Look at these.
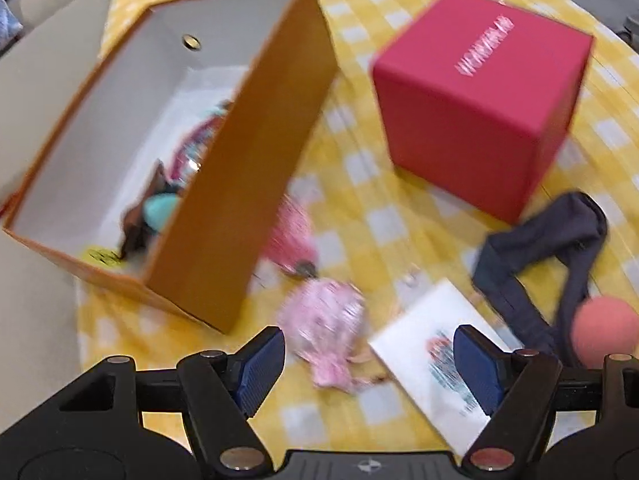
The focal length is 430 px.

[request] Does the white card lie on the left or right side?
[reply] right
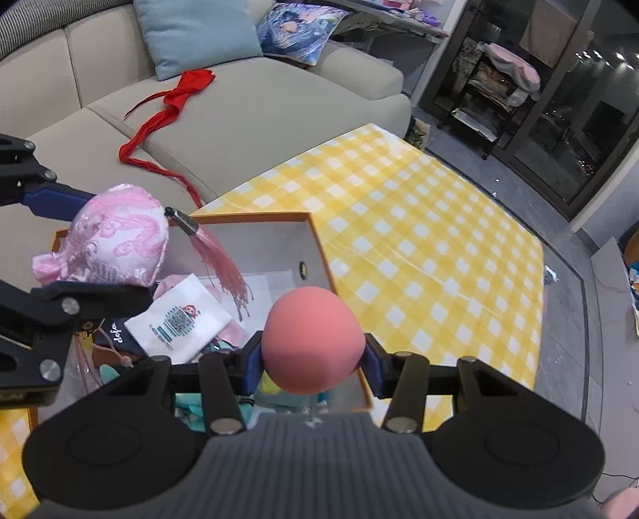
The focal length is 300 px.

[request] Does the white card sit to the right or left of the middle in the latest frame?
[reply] left
